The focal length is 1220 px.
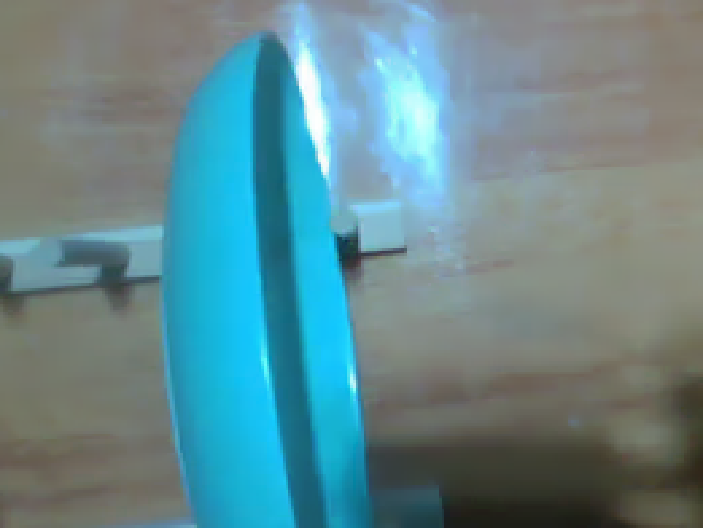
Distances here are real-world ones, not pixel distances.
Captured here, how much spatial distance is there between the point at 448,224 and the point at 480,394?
0.066 m

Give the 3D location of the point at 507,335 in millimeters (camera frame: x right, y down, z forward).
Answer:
(60, 27, 462)

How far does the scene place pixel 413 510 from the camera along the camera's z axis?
44.3 cm

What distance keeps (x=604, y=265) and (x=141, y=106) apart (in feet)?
0.606

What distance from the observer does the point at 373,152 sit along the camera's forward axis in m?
0.459

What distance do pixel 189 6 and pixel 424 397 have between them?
0.171 meters

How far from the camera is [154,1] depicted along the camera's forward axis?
460 millimetres

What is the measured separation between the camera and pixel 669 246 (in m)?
0.457

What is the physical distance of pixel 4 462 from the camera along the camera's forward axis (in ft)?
1.554

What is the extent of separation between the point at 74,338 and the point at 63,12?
0.400ft

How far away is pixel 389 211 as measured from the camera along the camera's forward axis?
1.498 feet

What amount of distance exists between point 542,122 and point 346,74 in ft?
0.249

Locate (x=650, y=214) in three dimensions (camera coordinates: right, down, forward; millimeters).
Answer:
(113, -19, 457)

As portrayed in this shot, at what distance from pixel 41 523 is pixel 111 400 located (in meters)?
0.055

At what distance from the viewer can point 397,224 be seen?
1.498ft

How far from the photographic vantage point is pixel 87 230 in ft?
1.525

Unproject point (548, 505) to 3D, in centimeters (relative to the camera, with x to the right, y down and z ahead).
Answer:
(7.6, 9.3, 46.5)

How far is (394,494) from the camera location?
0.449 meters
